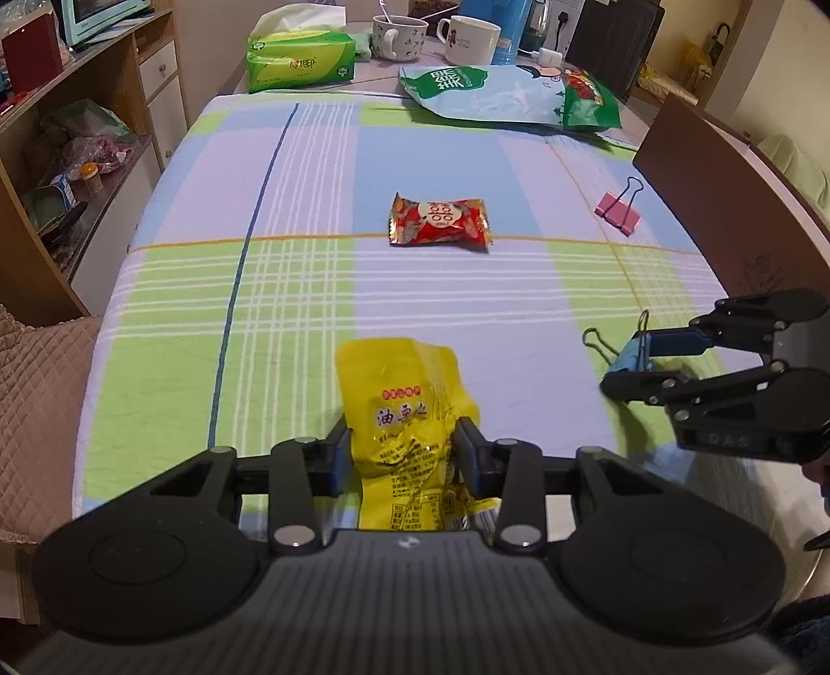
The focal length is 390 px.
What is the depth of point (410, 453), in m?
0.14
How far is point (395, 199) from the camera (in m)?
0.26
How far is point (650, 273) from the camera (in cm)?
28.7
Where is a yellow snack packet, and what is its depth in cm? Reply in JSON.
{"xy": [404, 397], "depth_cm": 14.3}
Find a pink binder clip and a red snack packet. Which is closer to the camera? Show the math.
Pink binder clip: at (609, 209), depth ≈ 31.6 cm
Red snack packet: at (413, 221), depth ≈ 25.3 cm
Comparison: 25.3 < 31.6
Answer: red snack packet
